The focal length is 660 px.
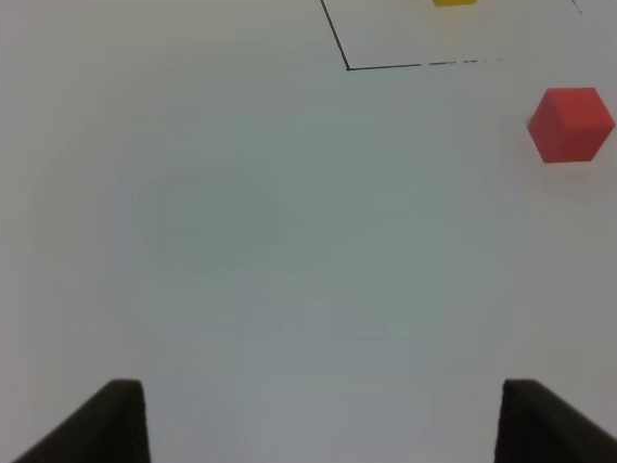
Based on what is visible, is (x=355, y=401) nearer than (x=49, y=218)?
Yes

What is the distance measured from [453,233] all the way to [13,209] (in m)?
0.273

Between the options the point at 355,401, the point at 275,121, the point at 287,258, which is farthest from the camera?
the point at 275,121

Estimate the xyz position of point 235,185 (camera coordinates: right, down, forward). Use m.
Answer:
(-0.048, -0.030, 0.433)

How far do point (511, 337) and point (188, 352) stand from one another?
18.2cm

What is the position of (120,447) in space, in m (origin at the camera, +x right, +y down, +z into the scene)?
(-0.030, 0.034, 0.105)

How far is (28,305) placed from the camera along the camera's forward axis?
0.359 m

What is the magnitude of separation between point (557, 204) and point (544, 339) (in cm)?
11.5

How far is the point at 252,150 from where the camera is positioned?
1.501 feet

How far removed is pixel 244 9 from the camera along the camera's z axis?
571 mm

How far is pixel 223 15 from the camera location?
22.13 inches

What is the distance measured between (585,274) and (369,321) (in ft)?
0.478

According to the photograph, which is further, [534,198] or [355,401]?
[534,198]

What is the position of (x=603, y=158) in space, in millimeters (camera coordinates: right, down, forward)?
(217, -53, 488)

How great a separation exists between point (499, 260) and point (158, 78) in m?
0.281

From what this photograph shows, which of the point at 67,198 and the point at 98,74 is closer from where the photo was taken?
the point at 67,198

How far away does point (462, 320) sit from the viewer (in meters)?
0.382

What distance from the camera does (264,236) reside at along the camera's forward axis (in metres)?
0.407

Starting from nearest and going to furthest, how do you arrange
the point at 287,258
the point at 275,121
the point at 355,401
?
the point at 355,401 < the point at 287,258 < the point at 275,121

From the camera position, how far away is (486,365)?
363mm

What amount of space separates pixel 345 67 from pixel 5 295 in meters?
0.307

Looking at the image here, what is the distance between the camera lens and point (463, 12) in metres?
0.603

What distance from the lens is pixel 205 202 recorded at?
0.421 m
